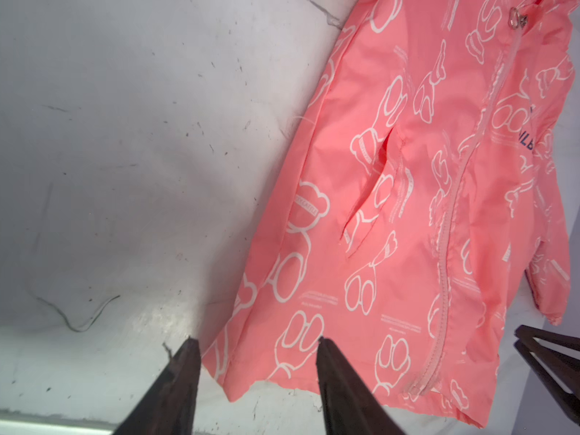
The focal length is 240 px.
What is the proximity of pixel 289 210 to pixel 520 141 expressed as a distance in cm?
33.3

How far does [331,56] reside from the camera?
0.549 feet

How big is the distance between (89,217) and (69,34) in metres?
0.076

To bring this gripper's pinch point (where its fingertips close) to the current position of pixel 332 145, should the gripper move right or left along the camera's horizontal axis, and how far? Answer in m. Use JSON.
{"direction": "right", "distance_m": 0.037}

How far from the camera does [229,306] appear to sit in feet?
0.495

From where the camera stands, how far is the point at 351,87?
0.167 meters

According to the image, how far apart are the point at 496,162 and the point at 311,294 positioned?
0.959ft

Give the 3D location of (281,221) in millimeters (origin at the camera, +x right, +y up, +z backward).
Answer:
(-6, -2, -146)

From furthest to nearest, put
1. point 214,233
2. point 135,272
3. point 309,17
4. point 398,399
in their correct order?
point 398,399
point 309,17
point 214,233
point 135,272

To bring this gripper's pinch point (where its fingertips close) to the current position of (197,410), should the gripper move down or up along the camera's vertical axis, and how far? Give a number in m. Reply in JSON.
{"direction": "down", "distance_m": 0.062}

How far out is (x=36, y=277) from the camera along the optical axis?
3.83 inches

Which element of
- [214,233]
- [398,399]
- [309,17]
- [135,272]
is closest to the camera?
[135,272]

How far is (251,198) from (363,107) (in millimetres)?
96

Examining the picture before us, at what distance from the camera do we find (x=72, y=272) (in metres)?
0.104

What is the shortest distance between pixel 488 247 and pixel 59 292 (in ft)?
1.290

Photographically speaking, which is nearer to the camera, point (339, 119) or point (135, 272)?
point (135, 272)

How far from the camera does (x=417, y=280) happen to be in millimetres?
231

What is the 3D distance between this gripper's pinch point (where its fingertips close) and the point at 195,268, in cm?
6.5

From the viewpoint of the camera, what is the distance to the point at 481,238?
0.308 metres

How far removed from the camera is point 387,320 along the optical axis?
0.697ft

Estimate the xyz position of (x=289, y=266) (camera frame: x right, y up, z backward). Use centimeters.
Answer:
(-0.1, -2.6, -14.1)

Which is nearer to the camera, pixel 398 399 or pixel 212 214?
pixel 212 214

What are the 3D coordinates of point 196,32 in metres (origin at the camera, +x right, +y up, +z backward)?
(-0.050, 0.093, -0.125)

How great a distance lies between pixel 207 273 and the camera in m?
0.141

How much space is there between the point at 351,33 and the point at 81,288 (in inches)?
8.40

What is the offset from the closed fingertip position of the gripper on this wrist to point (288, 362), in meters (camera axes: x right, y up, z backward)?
(0.008, -0.038, -0.064)

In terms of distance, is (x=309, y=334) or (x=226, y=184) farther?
(x=309, y=334)
